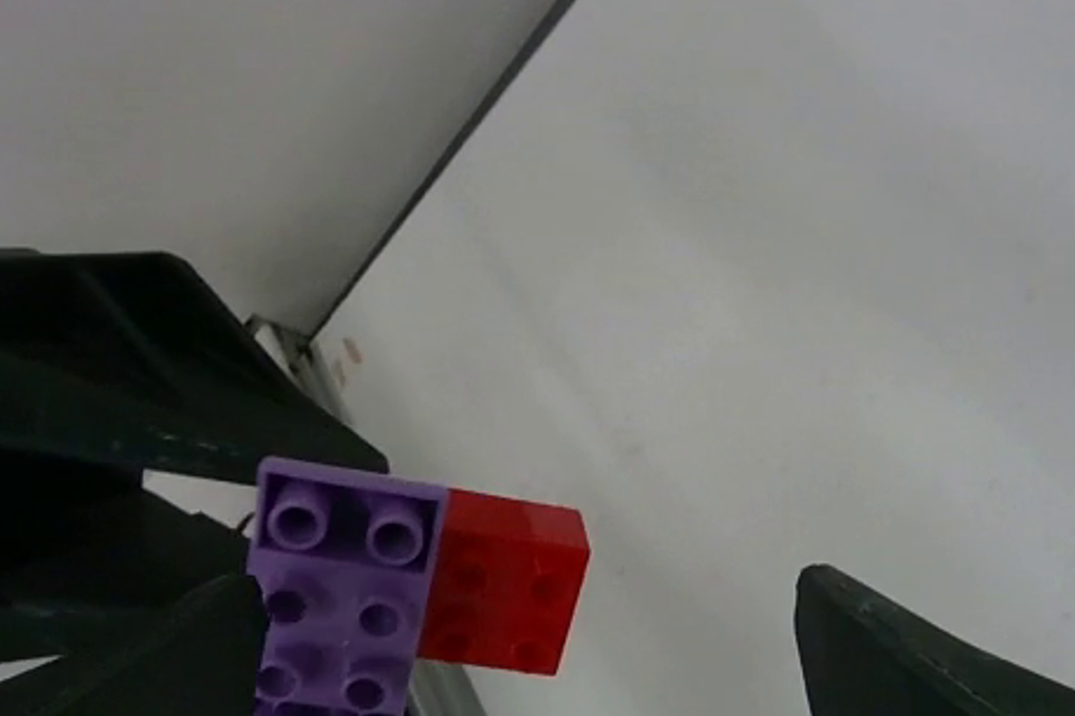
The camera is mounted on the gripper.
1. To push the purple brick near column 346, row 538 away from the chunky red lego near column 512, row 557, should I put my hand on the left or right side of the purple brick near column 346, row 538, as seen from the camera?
Right.
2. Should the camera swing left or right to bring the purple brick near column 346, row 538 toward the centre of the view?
Left.
